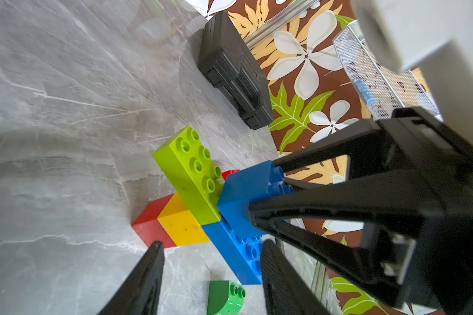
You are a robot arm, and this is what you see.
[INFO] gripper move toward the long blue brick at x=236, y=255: Right by 1.9cm, down by 5.2cm, forward by 3.4cm.
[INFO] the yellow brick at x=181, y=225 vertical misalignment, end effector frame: Down by 4.0cm.
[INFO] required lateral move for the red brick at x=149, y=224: Left.
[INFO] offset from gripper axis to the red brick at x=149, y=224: Left by 5.5cm, down by 5.1cm.
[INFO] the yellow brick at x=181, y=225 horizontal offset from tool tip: Left by 2.4cm.
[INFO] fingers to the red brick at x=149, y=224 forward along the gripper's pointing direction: 6.1cm.
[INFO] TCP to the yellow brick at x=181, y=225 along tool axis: 5.0cm.
